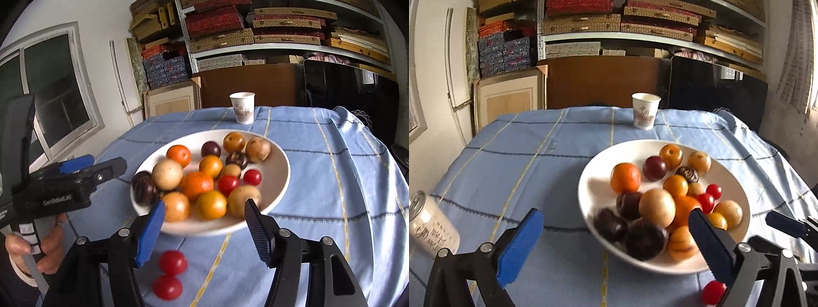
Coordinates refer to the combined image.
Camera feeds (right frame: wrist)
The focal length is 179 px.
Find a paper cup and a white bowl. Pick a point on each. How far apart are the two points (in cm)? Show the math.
Paper cup: pixel (645, 112), depth ≈ 42.6 cm
White bowl: pixel (589, 178), depth ≈ 25.2 cm
Difference in the image plane ≈ 18.4 cm
Depth difference = 42.6 - 25.2 = 17.4 cm
Straight-line distance = √(difference in the image plane² + depth difference²) = √(18.4² + 17.4²) = 25.3 cm
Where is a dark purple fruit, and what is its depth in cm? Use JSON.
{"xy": [645, 239], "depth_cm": 15.1}
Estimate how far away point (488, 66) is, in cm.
104.0
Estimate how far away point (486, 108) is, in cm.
106.6
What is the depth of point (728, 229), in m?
0.189
